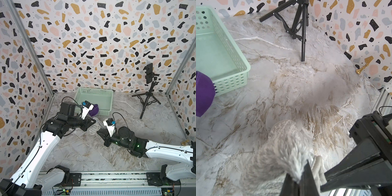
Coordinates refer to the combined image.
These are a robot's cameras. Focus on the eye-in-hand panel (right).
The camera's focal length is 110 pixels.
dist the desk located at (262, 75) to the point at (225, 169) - 290 millimeters
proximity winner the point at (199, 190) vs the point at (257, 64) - the point at (199, 190)
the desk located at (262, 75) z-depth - 431 millimeters
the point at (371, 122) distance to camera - 143 millimeters
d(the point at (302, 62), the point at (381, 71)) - 494 millimeters
